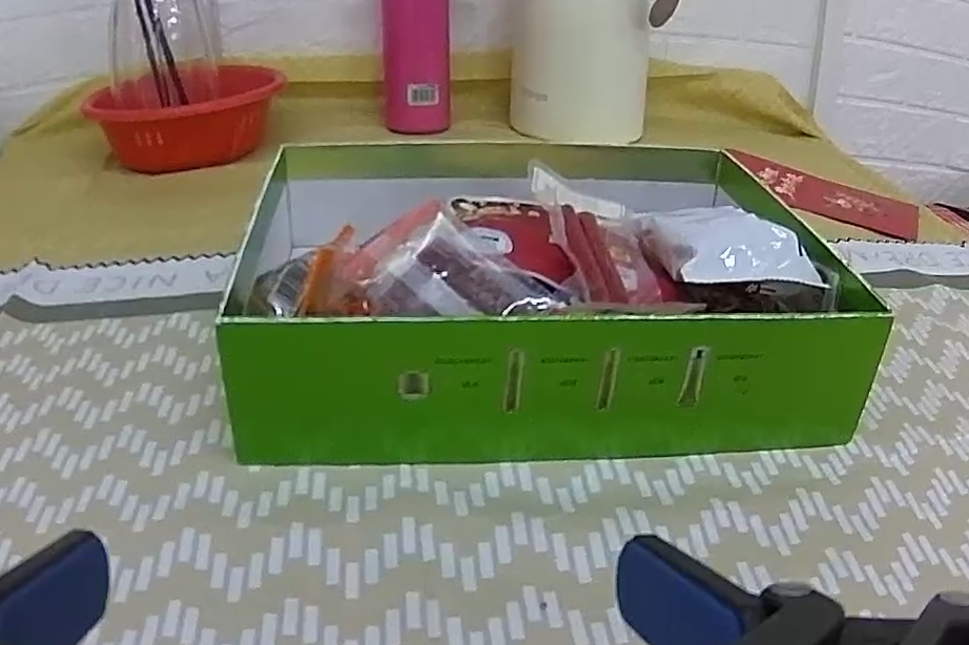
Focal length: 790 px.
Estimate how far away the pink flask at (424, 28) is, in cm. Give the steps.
Real size ~ 6.4 cm
Endpoints: (380, 28), (450, 28)
Apparent size = 450 - 380 = 70 px
Distance = focal length * real size / apparent size = 790 * 6.4 / 70 = 72.2 cm
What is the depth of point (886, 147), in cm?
80.8
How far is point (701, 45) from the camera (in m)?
0.76
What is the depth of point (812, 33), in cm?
74.2
